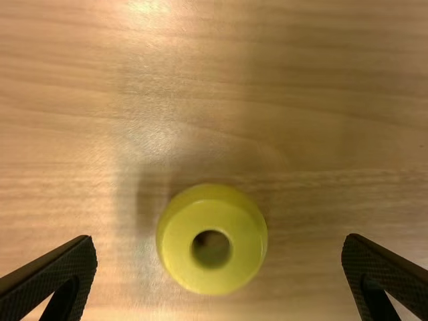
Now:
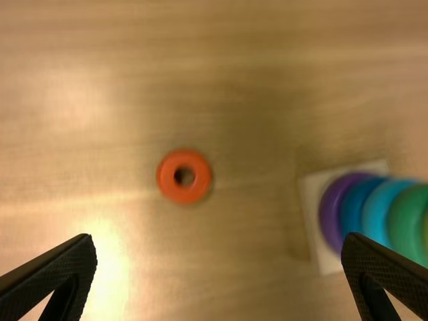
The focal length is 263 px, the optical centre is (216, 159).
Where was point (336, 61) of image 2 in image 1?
out of view
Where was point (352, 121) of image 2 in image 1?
out of view
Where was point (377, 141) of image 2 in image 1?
out of view
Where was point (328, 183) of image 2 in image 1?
out of view
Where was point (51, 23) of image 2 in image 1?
out of view
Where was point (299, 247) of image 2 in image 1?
out of view
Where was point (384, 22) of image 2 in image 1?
out of view
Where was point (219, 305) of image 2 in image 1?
out of view
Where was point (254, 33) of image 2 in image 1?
out of view
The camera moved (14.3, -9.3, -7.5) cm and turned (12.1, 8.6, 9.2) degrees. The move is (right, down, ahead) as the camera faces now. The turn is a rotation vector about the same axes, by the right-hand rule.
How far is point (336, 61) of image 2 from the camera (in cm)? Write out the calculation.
In image 1: out of view, so can't triangulate
Depth ≈ 25.1 cm
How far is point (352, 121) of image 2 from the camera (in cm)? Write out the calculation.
In image 1: out of view, so can't triangulate
Depth ≈ 25.1 cm
